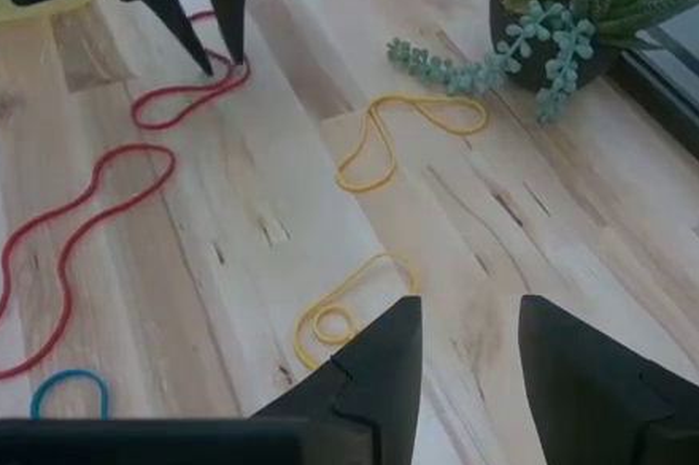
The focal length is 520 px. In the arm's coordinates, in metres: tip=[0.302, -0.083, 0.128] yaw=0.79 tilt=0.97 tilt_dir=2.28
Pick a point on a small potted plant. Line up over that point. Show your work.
Small potted plant: pixel (574, 7)
Where the gripper would land: (409, 457)
Gap right in the picture ≈ 0.087 m
Gap up in the picture ≈ 0.240 m
Picture right, in the arm's axes = (cos(yaw), sin(yaw)) = (cos(0.79), sin(0.79)) = (0.704, 0.710)
Picture up, in the arm's axes = (-sin(yaw), cos(yaw)) = (-0.710, 0.704)
Move = gap right · picture right + gap up · picture up = 0.087 · (0.704, 0.710) + 0.240 · (-0.710, 0.704) = (-0.109, 0.231) m
New position = tip + move = (0.302, -0.083) + (-0.109, 0.231) = (0.193, 0.148) m
Distance to move = √((-0.109)² + 0.231²) = 0.255 m
Lined up already (within 0.02 m)? 0.255 ≥ 0.02, so no
